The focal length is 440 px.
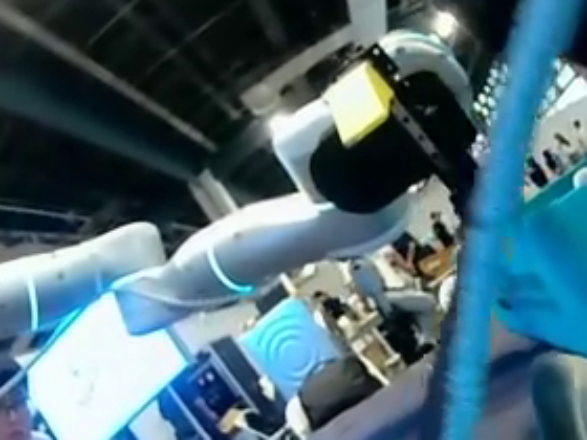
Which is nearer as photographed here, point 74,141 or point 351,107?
point 351,107

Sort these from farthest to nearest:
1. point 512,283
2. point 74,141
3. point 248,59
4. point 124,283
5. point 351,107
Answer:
point 248,59
point 74,141
point 124,283
point 512,283
point 351,107

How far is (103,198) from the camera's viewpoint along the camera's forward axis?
6.719 meters

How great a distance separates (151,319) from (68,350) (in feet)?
6.260

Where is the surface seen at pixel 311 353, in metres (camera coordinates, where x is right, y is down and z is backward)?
(0.119, 0.985, -3.194)

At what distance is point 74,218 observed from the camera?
21.334 ft

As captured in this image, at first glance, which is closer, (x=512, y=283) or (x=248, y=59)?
(x=512, y=283)

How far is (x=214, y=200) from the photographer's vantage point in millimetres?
7556

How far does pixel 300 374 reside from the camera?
3.176 metres

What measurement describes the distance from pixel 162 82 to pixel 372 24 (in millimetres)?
3305

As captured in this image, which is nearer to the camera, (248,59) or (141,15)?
(141,15)

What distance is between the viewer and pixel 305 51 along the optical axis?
690.2 centimetres

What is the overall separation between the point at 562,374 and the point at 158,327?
62.8cm

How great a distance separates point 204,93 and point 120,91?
1.455 meters

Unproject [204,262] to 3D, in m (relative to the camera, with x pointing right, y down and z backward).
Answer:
(-0.119, 0.052, -0.579)

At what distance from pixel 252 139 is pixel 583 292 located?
752.4cm

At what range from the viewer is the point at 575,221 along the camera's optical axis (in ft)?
0.829

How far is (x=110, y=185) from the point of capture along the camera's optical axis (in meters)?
6.619

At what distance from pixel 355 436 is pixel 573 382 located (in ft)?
2.016

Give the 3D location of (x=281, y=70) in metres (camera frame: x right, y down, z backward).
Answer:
(-0.304, -2.457, -6.992)

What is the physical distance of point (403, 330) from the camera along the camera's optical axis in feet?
11.705

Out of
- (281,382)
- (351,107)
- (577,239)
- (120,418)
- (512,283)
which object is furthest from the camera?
(281,382)

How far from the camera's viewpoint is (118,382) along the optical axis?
2047mm
